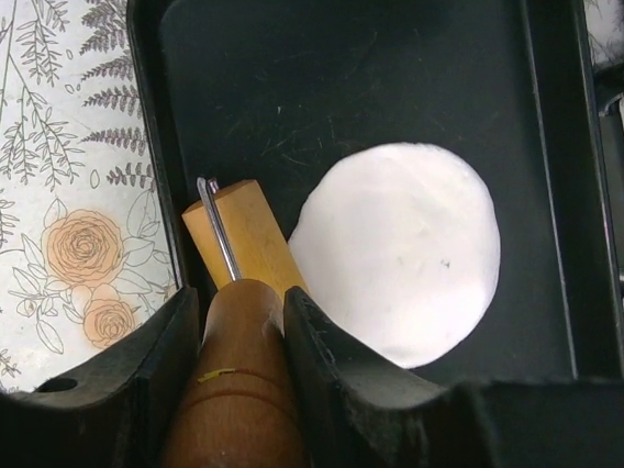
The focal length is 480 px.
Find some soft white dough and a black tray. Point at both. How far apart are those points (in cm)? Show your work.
Soft white dough: at (393, 243), depth ≈ 25.6 cm
Black tray: at (307, 65), depth ≈ 25.5 cm
Difference across the image ≈ 10.6 cm
Depth difference = 25.6 - 25.5 = 0.1 cm
Total distance = √(difference across the image² + depth difference²) = √(10.6² + 0.1²) = 10.6 cm
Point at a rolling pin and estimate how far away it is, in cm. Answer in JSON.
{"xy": [235, 453], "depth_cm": 7.5}
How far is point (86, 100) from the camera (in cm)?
23.8
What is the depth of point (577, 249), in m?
0.28
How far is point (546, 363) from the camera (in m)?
0.29
